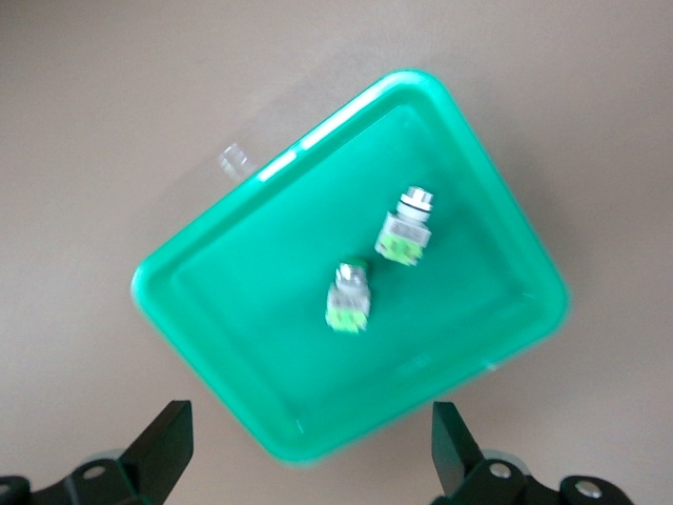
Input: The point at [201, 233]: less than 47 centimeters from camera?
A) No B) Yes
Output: B) Yes
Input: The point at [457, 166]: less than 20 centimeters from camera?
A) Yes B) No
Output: B) No
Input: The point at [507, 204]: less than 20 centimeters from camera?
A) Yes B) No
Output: B) No
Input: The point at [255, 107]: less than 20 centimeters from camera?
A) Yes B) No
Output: B) No
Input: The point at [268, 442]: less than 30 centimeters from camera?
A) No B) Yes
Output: A) No
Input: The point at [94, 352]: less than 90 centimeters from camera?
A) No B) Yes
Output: B) Yes
